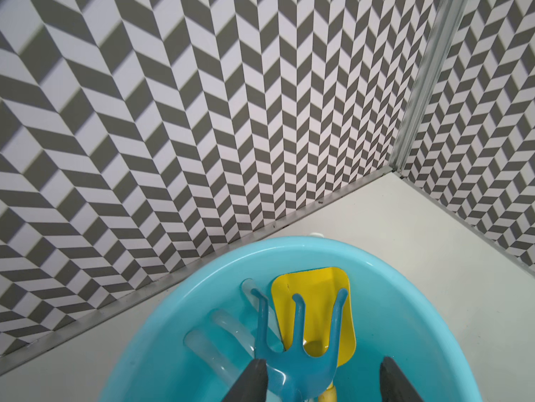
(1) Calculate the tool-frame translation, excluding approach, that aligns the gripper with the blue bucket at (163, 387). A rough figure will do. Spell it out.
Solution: Left by four inches, down by three inches.
